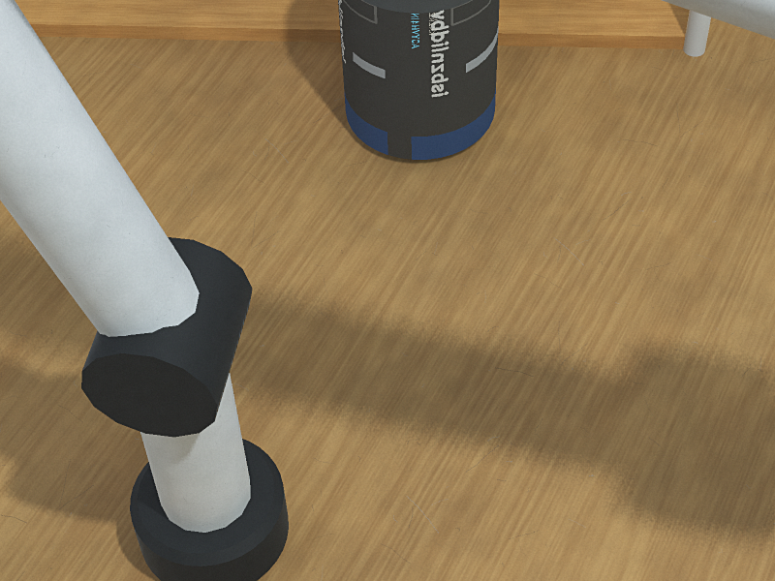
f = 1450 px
What's the range from the camera to the surface at (x=100, y=34)?
a: 11.8 cm
b: 23.1 cm
c: 89.2 cm
d: 45.4 cm

c: 89.2 cm

Compute the depth of the surface at (x=558, y=79) in camera coordinates.
a: 85.8 cm
b: 51.6 cm

a: 85.8 cm

Estimate the distance from the camera to the surface at (x=382, y=263).
a: 77.0 cm
b: 125.9 cm

a: 77.0 cm

The surface at (x=741, y=356) is less than 100 cm from camera, true?
a: Yes
b: No

a: Yes

